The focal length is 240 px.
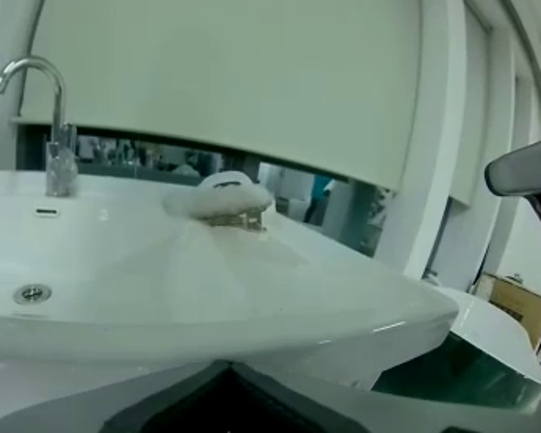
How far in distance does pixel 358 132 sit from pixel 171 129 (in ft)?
2.388

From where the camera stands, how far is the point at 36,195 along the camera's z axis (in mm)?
330

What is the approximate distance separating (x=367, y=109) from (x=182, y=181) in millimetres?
954

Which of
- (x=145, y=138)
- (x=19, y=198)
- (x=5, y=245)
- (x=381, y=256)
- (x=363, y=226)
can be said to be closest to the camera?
(x=5, y=245)

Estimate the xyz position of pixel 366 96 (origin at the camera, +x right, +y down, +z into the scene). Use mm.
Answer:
(406, -500, 947)

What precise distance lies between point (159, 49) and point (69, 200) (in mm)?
516

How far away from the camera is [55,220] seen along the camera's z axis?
12.43 inches

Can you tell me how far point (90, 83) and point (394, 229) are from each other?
1366mm

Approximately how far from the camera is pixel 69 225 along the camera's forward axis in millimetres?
324

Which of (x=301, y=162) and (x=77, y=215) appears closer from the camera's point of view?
(x=77, y=215)

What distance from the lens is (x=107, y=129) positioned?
580 mm

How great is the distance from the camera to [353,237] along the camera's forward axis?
59.69 inches

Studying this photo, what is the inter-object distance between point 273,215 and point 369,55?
86.0cm

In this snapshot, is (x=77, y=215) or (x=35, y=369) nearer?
(x=35, y=369)

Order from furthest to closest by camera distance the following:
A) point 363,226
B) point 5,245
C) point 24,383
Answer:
point 363,226 > point 5,245 > point 24,383

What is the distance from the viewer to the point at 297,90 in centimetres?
80.6

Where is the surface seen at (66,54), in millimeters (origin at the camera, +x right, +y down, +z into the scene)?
(-540, -491, 458)

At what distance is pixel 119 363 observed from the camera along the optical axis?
85 millimetres

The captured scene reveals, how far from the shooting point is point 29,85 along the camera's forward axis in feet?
1.389

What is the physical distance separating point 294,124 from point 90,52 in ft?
2.238

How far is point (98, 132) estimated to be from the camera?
60.8cm

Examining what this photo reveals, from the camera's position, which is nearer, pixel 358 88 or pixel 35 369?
pixel 35 369

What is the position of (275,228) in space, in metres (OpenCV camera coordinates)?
(0.010, 0.024, 0.491)
